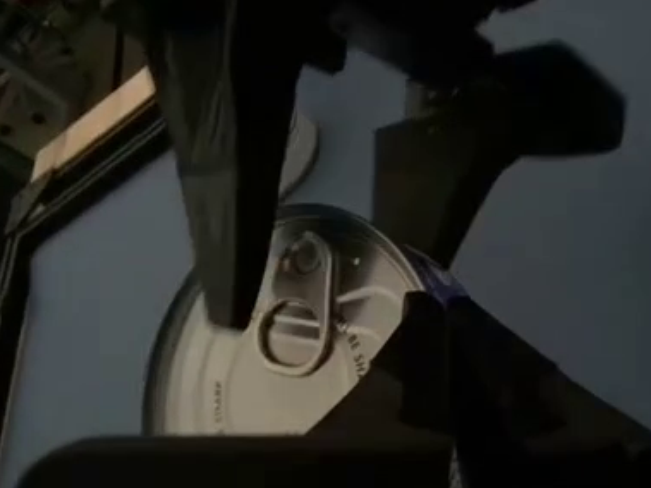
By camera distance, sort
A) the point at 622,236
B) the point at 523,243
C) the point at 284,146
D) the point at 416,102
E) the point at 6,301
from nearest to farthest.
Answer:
the point at 284,146
the point at 416,102
the point at 622,236
the point at 523,243
the point at 6,301

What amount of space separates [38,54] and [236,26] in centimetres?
394.5

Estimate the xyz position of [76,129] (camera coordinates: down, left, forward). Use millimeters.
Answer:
(-133, 284, 683)

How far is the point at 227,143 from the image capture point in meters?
0.113

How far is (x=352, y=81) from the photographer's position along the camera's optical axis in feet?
1.409

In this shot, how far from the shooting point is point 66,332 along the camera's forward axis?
49.5 cm

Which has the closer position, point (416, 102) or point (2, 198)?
point (416, 102)

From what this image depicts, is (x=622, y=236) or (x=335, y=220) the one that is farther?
(x=622, y=236)

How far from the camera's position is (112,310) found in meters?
0.469

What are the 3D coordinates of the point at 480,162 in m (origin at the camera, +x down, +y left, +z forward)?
(-0.022, -0.042, 0.146)

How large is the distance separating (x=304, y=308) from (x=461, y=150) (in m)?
0.061

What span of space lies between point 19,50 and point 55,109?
1.256 ft

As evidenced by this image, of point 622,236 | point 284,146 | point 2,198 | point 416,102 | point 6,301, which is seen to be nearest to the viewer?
point 284,146

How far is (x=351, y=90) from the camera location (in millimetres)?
426

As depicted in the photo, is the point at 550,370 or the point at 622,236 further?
the point at 622,236

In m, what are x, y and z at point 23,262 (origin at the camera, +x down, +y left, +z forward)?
(0.017, 0.292, 0.589)

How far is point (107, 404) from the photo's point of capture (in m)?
0.415

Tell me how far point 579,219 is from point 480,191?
142mm

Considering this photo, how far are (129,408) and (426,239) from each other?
317mm

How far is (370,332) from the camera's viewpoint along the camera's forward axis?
0.383ft

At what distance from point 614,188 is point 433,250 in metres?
0.164

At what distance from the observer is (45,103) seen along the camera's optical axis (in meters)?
3.367

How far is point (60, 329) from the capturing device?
50.2 centimetres
